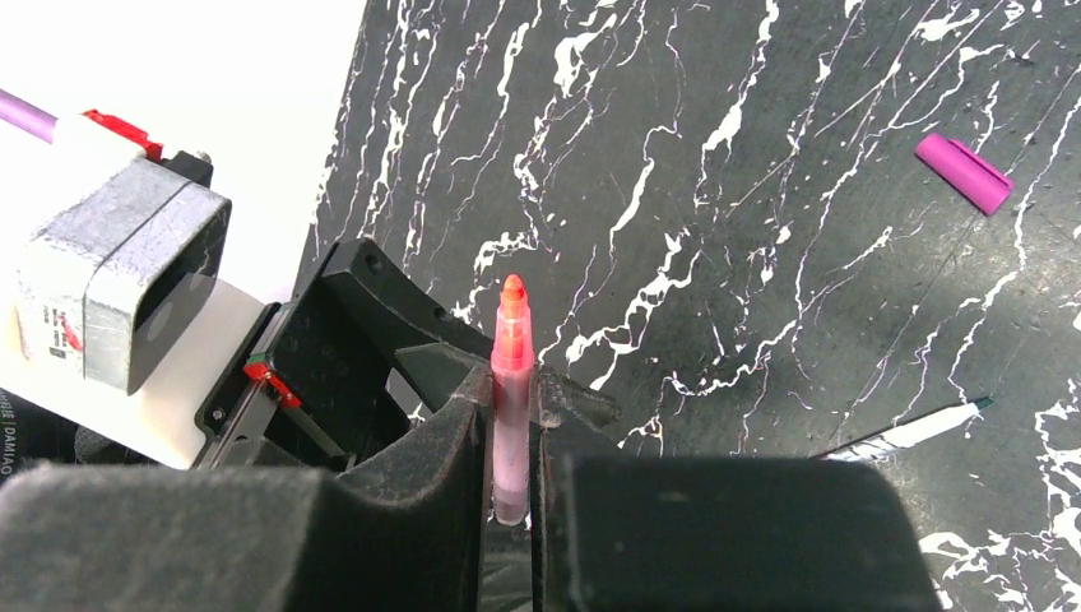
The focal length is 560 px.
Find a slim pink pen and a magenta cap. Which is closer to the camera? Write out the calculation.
Slim pink pen: at (511, 351), depth ≈ 13.0 cm
Magenta cap: at (974, 177), depth ≈ 23.1 cm
Comparison: 13.0 < 23.1
Answer: slim pink pen
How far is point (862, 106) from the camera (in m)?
0.266
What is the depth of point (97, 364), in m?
0.125
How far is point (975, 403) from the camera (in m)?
0.237
